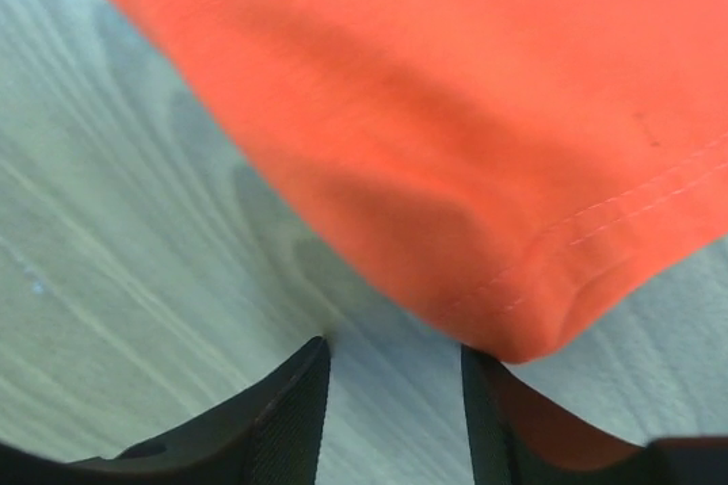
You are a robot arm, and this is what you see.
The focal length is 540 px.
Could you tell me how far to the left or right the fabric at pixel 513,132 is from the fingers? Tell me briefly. That's 2.8 cm right.
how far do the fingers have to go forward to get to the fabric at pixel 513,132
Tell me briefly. 2.3 cm ahead.
